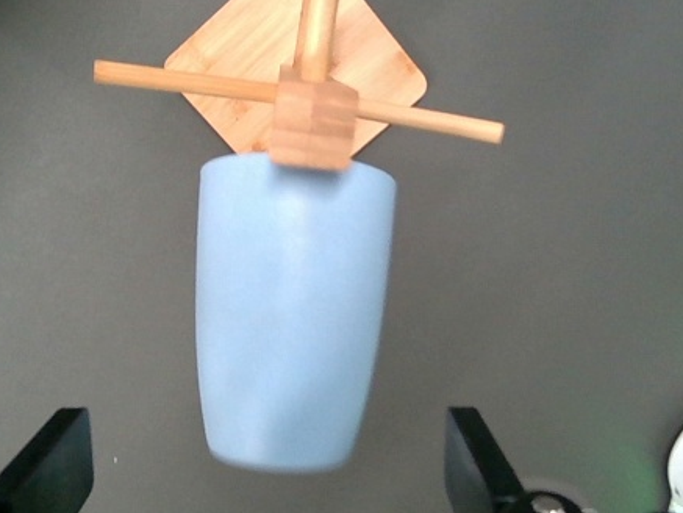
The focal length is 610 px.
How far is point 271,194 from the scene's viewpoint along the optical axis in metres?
0.200

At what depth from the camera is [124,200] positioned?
52.2cm

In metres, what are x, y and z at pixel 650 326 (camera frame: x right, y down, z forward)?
(0.296, 0.066, 0.607)

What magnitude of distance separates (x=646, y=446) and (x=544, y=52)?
16.26 inches

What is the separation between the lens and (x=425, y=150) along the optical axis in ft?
1.749

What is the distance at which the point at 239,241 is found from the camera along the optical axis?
20.5 cm

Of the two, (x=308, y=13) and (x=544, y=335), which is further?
(x=544, y=335)

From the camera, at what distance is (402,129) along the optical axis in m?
0.525

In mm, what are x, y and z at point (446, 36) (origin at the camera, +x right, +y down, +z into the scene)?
(88, -185, 504)

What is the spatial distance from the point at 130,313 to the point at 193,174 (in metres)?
0.146

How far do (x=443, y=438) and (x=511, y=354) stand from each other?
0.111 metres

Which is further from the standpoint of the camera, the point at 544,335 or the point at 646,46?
the point at 544,335

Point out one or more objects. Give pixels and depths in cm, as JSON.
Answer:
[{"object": "cup", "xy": [293, 307], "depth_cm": 20.4}]

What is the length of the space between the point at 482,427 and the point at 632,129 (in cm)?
48.5

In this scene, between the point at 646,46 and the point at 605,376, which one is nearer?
the point at 646,46

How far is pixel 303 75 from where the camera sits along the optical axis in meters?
0.198

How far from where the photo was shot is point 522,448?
638 millimetres

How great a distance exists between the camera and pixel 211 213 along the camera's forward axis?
21.4 cm
